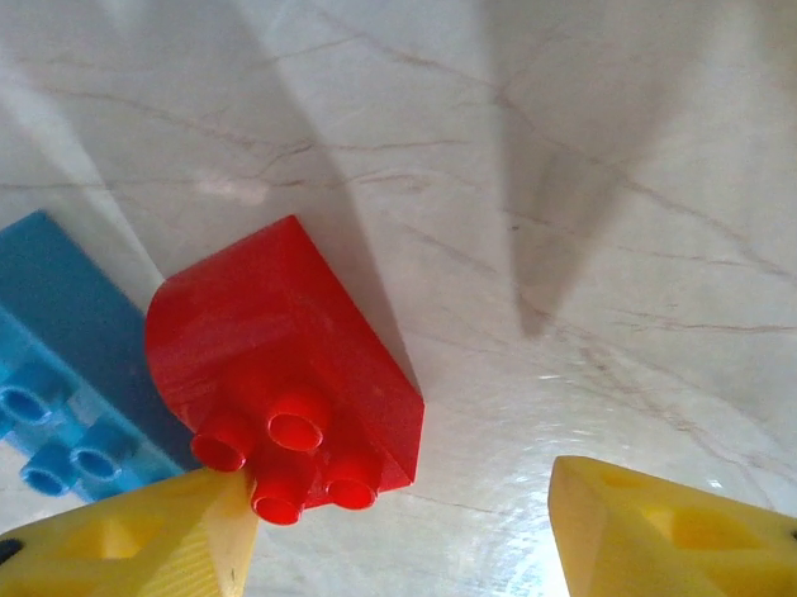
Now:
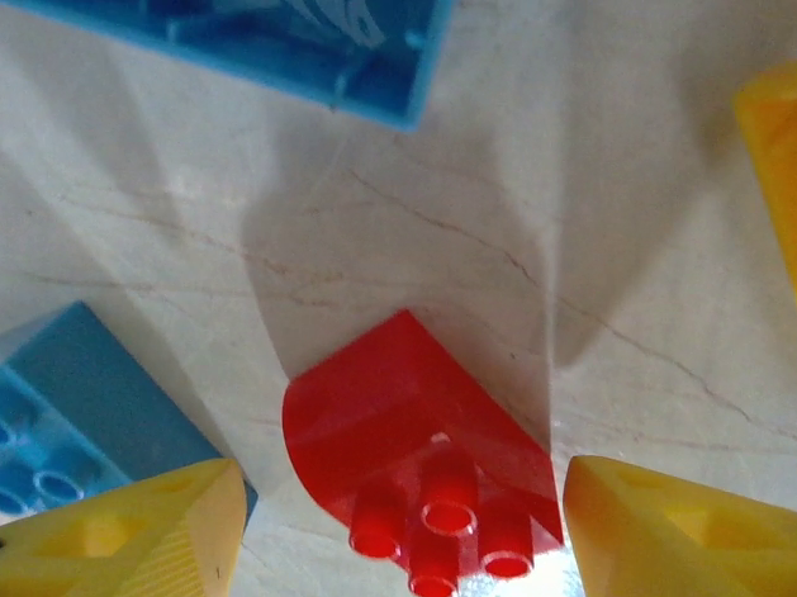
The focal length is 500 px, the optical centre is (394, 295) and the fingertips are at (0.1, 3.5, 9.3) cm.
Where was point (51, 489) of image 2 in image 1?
[16, 407]
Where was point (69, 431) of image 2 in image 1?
[32, 345]
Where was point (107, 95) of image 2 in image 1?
out of view
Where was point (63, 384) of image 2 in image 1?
[21, 292]
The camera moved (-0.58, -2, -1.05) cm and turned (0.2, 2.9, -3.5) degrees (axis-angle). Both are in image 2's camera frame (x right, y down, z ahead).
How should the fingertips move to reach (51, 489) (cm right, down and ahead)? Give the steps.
Match in image 1: (16, 407)
Lens distortion: small
With the camera's turn undone = (16, 407) rotated by (-0.2, -2.9, 3.5) degrees = (-32, 388)
Parallax in y = 388 - 489 = -101 px
Pixels from centre = 388 - 295 = 93 px
Depth = (focal length * move down - pixels from centre * move ahead) / parallax = (500 * (-2) - 93 * (-1.05)) / (-101) = (-1000 - (-97.65)) / (-101) = -902.35 / (-101) = 8.9 cm
Right of the camera = (x - centre x) * depth / focal length = (51 - 394) * 8.9 / 500 = -6.1 cm
Down from the camera = (y - centre y) * depth / focal length = (489 - 295) * 8.9 / 500 = 3.5 cm
Offset = (right, down, depth) - fingertips = (-6.1, 3.5, 8.9) - (0.1, 3.5, 9.3) = (-6.2, 0.0, -0.4) cm
Between the fingers? no
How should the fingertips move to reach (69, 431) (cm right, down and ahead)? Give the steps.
Match in image 1: (32, 345)
Lens distortion: small
With the camera's turn undone = (32, 345) rotated by (-0.2, -2.9, 3.5) degrees = (-11, 325)
Parallax in y = 325 - 431 = -106 px
Pixels from centre = 325 - 295 = 30 px
Depth = (focal length * move down - pixels from centre * move ahead) / parallax = (500 * (-2) - 30 * (-1.05)) / (-106) = (-1000 - (-31.5)) / (-106) = -968.5 / (-106) = 9.1 cm
Right of the camera = (x - centre x) * depth / focal length = (69 - 394) * 9.1 / 500 = -5.9 cm
Down from the camera = (y - centre y) * depth / focal length = (431 - 295) * 9.1 / 500 = 2.5 cm
Offset = (right, down, depth) - fingertips = (-5.9, 2.5, 9.1) - (0.1, 3.5, 9.3) = (-6.0, -1.0, -0.2) cm
Between the fingers? no
